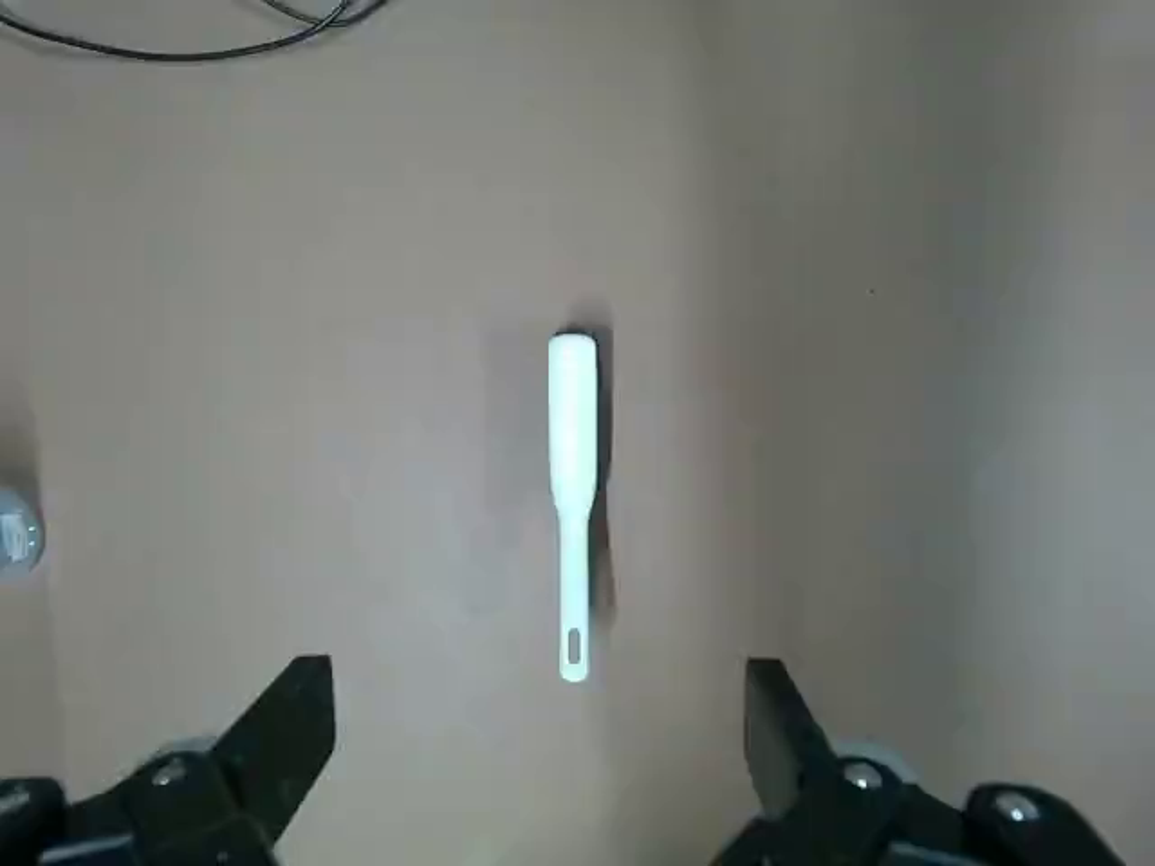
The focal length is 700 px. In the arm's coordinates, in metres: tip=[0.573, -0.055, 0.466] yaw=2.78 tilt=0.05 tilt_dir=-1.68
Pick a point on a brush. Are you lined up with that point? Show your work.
Brush: pixel (572, 497)
Spot straight below the gripper: (585, 465)
Offset right in the picture ≈ -0.010 m
Offset up in the picture ≈ -0.025 m
Picture right, in the arm's axes = (cos(yaw), sin(yaw)) = (cos(2.78), sin(2.78)) = (-0.935, 0.354)
Picture up, in the arm's axes = (-sin(yaw), cos(yaw)) = (-0.354, -0.935)
Move = offset right * picture right + offset up * picture up = -0.010 * (-0.935, 0.354) + (-0.025) * (-0.354, -0.935) = (0.018, 0.020) m
New position = tip + move = (0.573, -0.055) + (0.018, 0.020) = (0.591, -0.035) m
Distance to move = sqrt(0.018^2 + 0.020^2) = 0.027 m
Lined up (within 0.02 m)? 0.027 >= 0.02, so no
